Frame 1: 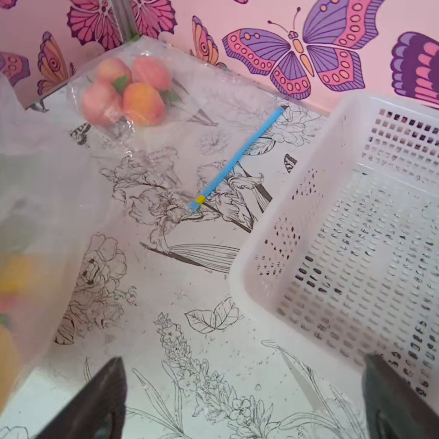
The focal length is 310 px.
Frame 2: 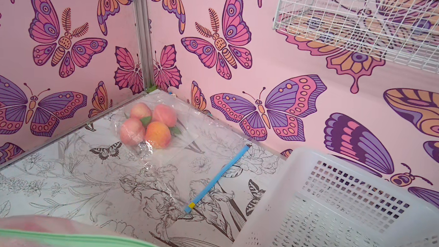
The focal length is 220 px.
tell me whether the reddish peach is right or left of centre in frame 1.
left
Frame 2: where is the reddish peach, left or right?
left
